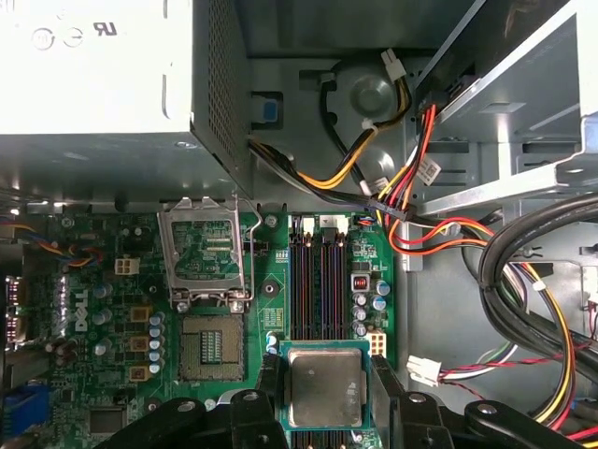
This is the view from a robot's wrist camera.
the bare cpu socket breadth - 39 mm
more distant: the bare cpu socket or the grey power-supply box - the bare cpu socket
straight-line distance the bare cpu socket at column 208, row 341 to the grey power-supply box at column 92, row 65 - 177 mm
